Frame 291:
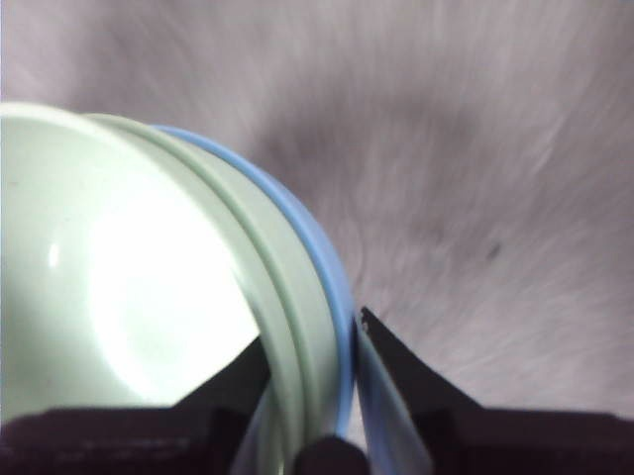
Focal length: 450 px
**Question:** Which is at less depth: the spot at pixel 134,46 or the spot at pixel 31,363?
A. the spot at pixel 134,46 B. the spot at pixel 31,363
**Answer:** B. the spot at pixel 31,363

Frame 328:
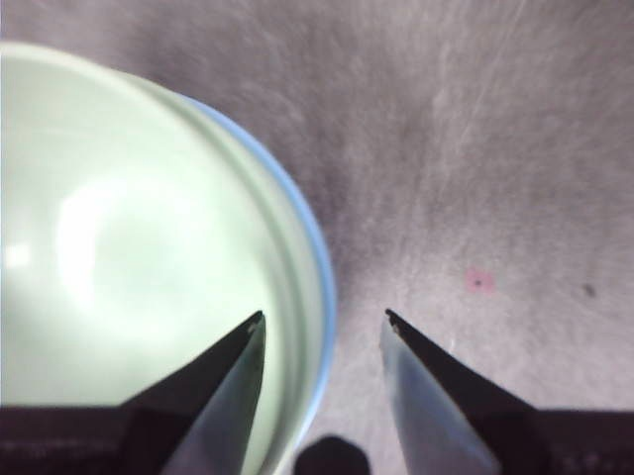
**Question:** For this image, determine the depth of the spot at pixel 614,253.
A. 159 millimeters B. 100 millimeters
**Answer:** A. 159 millimeters

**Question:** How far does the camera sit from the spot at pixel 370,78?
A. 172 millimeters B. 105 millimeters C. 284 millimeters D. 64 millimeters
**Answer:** A. 172 millimeters

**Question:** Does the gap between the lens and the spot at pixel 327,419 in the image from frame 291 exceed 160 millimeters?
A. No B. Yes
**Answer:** A. No

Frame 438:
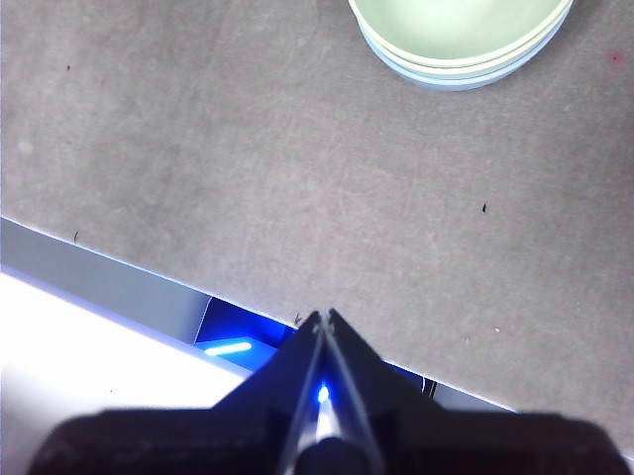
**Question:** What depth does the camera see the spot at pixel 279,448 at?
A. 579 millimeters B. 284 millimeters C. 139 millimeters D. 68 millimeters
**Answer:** D. 68 millimeters

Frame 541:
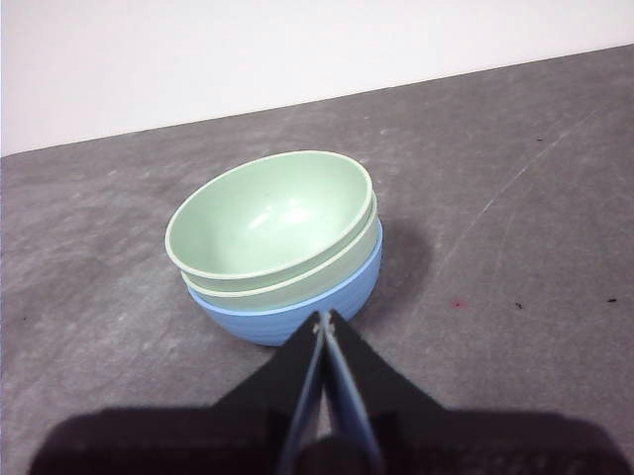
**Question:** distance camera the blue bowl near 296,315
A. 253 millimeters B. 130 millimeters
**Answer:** A. 253 millimeters

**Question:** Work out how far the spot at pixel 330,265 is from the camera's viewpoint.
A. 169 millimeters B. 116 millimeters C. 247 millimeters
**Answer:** C. 247 millimeters

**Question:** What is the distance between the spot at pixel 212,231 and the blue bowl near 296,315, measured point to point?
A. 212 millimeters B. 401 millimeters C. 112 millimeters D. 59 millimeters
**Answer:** C. 112 millimeters

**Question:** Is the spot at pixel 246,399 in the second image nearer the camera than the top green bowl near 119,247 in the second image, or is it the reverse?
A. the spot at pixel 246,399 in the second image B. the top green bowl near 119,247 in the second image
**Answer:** A. the spot at pixel 246,399 in the second image

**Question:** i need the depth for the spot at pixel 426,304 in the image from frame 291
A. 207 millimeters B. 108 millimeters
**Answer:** A. 207 millimeters

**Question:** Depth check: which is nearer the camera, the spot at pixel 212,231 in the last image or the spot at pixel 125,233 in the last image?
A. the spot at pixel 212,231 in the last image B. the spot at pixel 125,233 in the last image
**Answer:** A. the spot at pixel 212,231 in the last image

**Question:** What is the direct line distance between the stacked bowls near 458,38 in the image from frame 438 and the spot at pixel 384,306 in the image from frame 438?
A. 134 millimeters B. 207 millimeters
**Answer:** B. 207 millimeters

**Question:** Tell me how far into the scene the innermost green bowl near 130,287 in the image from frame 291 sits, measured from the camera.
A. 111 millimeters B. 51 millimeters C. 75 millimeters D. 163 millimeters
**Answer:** D. 163 millimeters

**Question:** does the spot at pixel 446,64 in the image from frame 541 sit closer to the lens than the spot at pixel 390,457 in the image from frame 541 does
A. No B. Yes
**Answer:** A. No

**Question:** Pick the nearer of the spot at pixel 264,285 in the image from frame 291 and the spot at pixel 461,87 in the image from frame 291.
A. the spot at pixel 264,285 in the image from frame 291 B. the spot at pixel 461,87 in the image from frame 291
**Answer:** A. the spot at pixel 264,285 in the image from frame 291

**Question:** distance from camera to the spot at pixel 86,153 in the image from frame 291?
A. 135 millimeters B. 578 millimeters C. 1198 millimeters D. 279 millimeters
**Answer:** A. 135 millimeters

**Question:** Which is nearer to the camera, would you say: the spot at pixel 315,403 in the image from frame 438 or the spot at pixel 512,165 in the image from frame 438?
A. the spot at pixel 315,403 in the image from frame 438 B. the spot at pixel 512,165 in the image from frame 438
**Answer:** A. the spot at pixel 315,403 in the image from frame 438

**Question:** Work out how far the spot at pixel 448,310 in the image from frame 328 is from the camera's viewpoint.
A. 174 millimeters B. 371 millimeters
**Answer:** A. 174 millimeters

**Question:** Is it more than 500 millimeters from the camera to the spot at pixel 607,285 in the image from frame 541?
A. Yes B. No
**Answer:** B. No

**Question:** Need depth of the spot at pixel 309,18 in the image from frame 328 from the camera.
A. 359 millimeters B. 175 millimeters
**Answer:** B. 175 millimeters

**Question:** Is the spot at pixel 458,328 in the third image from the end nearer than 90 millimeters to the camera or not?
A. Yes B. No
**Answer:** B. No

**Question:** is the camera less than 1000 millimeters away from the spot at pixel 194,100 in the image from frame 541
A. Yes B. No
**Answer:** A. Yes

